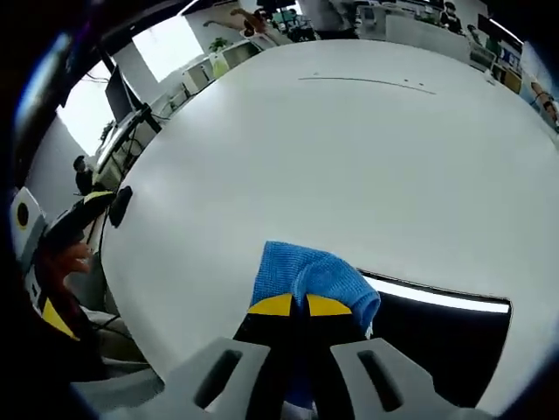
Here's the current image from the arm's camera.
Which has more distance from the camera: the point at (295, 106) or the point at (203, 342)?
The point at (295, 106).
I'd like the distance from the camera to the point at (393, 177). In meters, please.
0.163 m.
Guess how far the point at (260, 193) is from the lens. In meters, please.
0.198 m.
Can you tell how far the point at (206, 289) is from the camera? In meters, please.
0.161 m.
